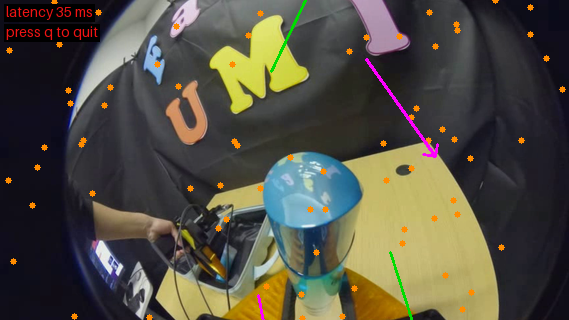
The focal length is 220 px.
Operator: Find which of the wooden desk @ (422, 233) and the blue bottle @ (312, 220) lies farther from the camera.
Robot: The wooden desk.
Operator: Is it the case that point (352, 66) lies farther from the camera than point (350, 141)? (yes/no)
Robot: No.
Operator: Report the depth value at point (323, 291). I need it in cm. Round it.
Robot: Around 9cm.
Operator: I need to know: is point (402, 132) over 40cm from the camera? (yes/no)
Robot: Yes.
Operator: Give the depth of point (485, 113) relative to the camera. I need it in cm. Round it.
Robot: Around 50cm.
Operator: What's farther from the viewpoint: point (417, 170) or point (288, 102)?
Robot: Point (288, 102).
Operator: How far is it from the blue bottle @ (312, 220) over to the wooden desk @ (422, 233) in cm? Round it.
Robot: Around 45cm.
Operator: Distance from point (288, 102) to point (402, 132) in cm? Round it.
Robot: Around 42cm.
